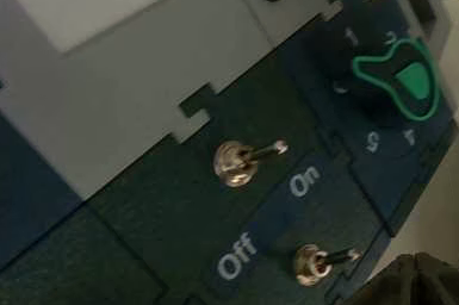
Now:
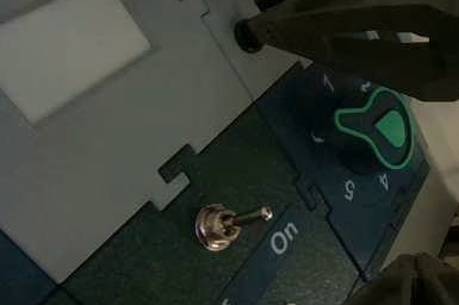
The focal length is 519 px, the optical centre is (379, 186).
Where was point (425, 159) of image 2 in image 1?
[453, 116]
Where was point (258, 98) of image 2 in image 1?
[278, 45]
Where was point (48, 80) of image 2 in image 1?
[75, 14]
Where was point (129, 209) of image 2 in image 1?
[150, 139]
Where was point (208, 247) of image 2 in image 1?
[226, 181]
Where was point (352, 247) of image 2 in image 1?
[375, 197]
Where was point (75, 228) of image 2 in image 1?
[100, 151]
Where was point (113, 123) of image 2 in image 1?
[136, 58]
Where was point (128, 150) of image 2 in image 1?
[150, 84]
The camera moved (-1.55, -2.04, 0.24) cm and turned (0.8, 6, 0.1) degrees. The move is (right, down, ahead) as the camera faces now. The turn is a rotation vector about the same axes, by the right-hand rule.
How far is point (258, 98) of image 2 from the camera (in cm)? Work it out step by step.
Match in image 1: (278, 45)
Lens distortion: small
With the camera's turn undone = (278, 45) rotated by (-0.8, -6, -0.1) degrees = (220, 49)
Disparity in y = 49 - 98 = -49 px
Pixels from centre = 49 - 186 = -137 px
Depth = (focal length · move down - pixels from centre · move ahead) / disparity = (519 · (-2.04) - (-137) · 0.24) / (-49) = (-1058.76 - (-32.88)) / (-49) = -1025.88 / (-49) = 20.9 cm
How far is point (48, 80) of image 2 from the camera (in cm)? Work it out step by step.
Match in image 1: (75, 14)
Lens distortion: too large to triangulate
Depth by eye ≈ 14.5 cm
